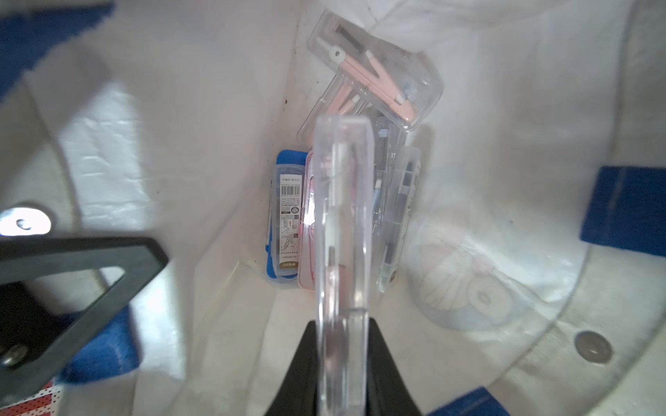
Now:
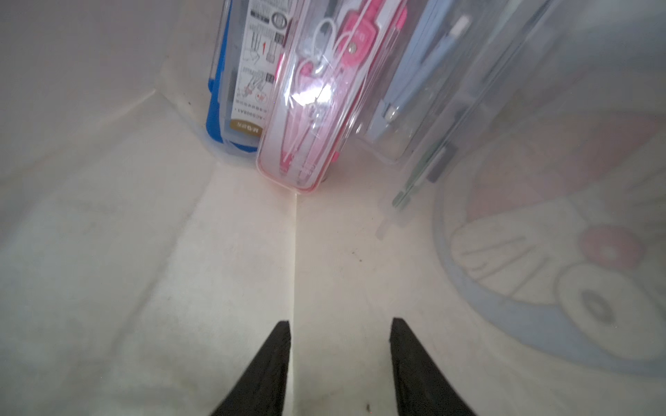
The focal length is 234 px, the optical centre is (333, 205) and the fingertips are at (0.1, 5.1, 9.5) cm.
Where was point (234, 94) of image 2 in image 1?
[279, 250]
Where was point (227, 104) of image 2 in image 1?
[276, 256]
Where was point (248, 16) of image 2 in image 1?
[280, 214]
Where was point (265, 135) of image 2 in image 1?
[300, 265]
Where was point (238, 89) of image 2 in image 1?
[281, 247]
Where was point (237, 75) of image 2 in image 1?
[279, 240]
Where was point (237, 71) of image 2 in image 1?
[279, 238]
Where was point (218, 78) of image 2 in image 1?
[270, 244]
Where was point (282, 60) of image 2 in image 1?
[301, 225]
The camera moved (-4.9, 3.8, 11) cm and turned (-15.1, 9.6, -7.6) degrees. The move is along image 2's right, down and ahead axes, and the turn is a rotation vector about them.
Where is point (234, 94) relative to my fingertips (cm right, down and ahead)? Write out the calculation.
Same point in image 1: (279, 250)
Lens distortion: small, but non-square pixels can throw off triangulation
Depth by eye: about 15.3 cm
Right of the camera: about -6.5 cm
Down from the camera: about -6.8 cm
Offset = (right, down, depth) - fingertips = (-6.5, -6.8, 15.3) - (0.1, 5.1, 9.5) = (-6.6, -11.9, 5.8) cm
If I closed now, would that point be between the fingertips? no
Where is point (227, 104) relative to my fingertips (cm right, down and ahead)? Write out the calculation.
Same point in image 1: (276, 256)
Lens distortion: small, but non-square pixels can throw off triangulation
Depth by eye: about 15.9 cm
Right of the camera: about -7.2 cm
Down from the camera: about -6.5 cm
Offset = (right, down, depth) - fingertips = (-7.2, -6.5, 15.9) - (0.1, 5.1, 9.5) = (-7.3, -11.6, 6.4) cm
If I closed now, would that point be between the fingertips? no
